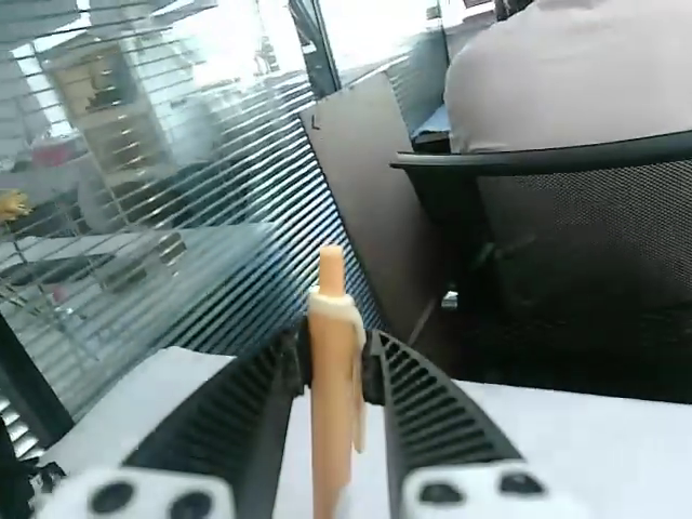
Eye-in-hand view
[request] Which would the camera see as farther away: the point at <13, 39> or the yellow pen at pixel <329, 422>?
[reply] the point at <13, 39>
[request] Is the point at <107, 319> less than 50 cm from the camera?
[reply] no
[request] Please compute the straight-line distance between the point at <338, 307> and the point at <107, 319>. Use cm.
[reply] about 73.0 cm
